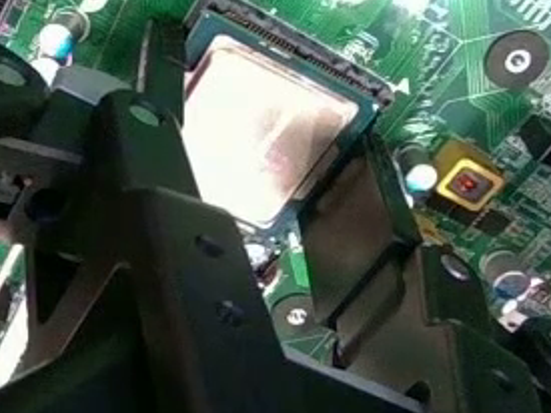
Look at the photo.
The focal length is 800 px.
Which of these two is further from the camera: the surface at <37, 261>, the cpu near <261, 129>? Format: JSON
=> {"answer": "cpu near <261, 129>"}
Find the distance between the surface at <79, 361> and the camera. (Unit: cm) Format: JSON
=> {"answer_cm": 7.5}
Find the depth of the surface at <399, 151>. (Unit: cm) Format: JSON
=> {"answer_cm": 16.4}
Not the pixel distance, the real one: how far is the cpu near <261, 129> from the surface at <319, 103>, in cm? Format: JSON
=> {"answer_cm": 1.2}
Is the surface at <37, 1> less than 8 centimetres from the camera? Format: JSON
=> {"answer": false}
